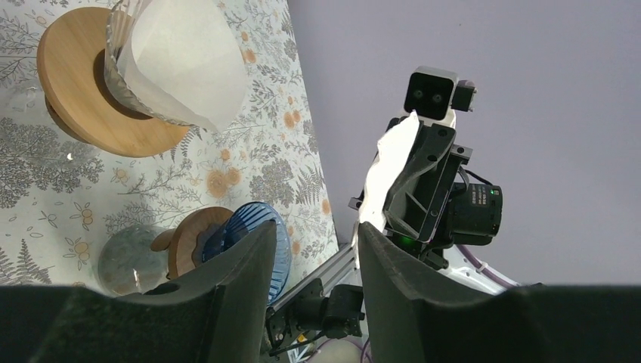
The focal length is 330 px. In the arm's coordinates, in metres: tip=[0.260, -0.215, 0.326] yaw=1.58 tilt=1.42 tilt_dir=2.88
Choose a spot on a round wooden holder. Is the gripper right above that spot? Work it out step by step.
Round wooden holder: pixel (123, 131)
Where the gripper would land: (19, 271)
Offset right in the picture: about -0.013 m (as if seen from straight overhead; perspective puts the point's pixel right of the landing spot)
Offset up in the picture: about 0.095 m
Picture right, in the arm's axes = (cos(yaw), sin(yaw)) = (cos(1.58), sin(1.58)) = (-0.009, 1.000)
Picture up, in the arm's axes = (-sin(yaw), cos(yaw)) = (-1.000, -0.009)
Move = offset right * picture right + offset up * picture up = -0.013 * (-0.009, 1.000) + 0.095 * (-1.000, -0.009) = (-0.095, -0.014) m
Target = tip + move = (0.260, -0.215) + (-0.095, -0.014) = (0.165, -0.229) m
Distance to move = sqrt((-0.095)^2 + (-0.014)^2) = 0.096 m
Lined up (within 0.02 m)? 0.096 >= 0.02, so no
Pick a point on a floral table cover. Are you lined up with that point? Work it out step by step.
Floral table cover: pixel (67, 207)
Where the gripper would land: (19, 271)
Offset right in the picture: about 0.020 m
Offset up in the picture: about 0.067 m
Picture right, in the arm's axes = (cos(yaw), sin(yaw)) = (cos(1.58), sin(1.58)) = (-0.009, 1.000)
Picture up, in the arm's axes = (-sin(yaw), cos(yaw)) = (-1.000, -0.009)
Move = offset right * picture right + offset up * picture up = 0.020 * (-0.009, 1.000) + 0.067 * (-1.000, -0.009) = (-0.067, 0.019) m
Target = tip + move = (0.260, -0.215) + (-0.067, 0.019) = (0.193, -0.196) m
Distance to move = sqrt((-0.067)^2 + 0.019^2) = 0.070 m
Lined up (within 0.02 m)? 0.070 >= 0.02, so no
